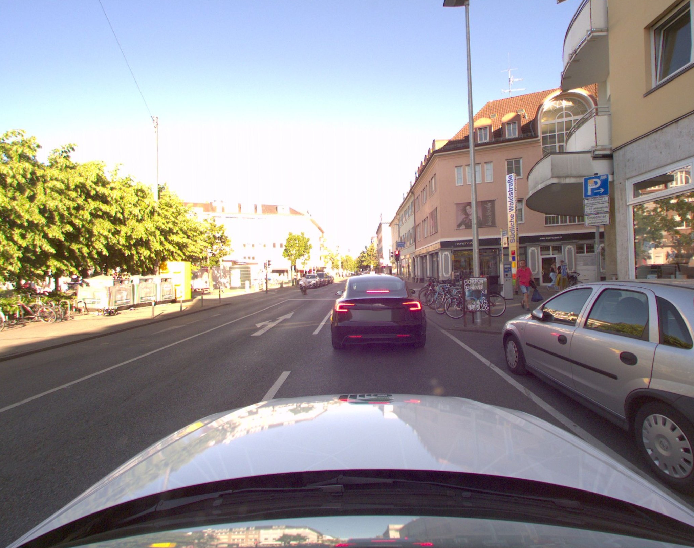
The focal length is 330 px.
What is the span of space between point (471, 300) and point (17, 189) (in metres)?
16.0

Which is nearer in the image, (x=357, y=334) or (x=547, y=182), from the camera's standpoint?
(x=357, y=334)

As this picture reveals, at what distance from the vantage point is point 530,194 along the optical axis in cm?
987

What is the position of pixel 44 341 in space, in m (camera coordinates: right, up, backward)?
(-8.12, -1.78, -9.24)

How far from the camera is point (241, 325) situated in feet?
33.5

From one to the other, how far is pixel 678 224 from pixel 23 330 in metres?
19.0

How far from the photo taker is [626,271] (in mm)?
7968

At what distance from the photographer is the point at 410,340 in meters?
5.80

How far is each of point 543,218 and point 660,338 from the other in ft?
82.5

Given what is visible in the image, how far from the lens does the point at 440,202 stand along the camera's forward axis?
2693cm

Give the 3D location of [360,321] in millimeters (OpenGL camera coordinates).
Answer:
(251, -819, -5690)

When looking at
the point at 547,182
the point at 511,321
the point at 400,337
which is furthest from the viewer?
the point at 547,182

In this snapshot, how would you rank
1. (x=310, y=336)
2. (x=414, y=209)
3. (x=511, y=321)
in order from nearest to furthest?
(x=511, y=321), (x=310, y=336), (x=414, y=209)

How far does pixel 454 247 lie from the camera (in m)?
26.6

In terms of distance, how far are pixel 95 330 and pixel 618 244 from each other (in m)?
15.3

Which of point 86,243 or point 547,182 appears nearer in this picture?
point 547,182

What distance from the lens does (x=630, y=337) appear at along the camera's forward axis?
2.57m

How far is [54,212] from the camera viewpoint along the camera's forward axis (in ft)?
43.4

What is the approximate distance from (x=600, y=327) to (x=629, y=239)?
666cm

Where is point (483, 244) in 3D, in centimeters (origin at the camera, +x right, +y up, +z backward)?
(1094, 236, -2559)

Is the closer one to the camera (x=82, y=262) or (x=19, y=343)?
(x=19, y=343)

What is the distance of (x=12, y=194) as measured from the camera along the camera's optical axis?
44.7 feet

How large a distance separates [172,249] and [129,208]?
350 centimetres
